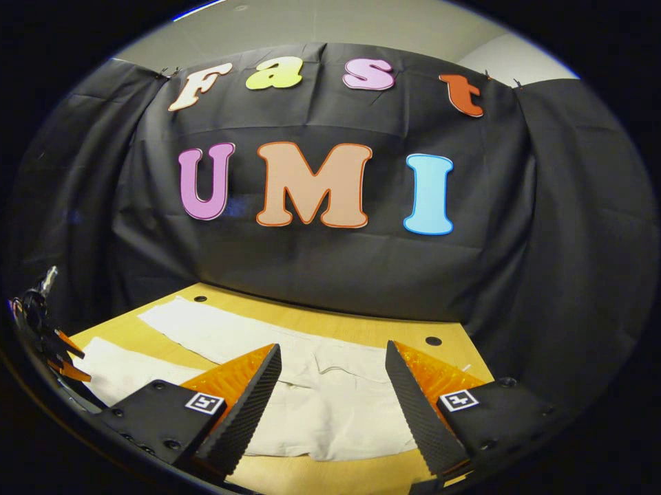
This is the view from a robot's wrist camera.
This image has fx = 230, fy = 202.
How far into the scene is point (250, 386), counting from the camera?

3.3 inches

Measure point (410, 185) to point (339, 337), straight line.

21.2 inches

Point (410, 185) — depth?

23.4 inches

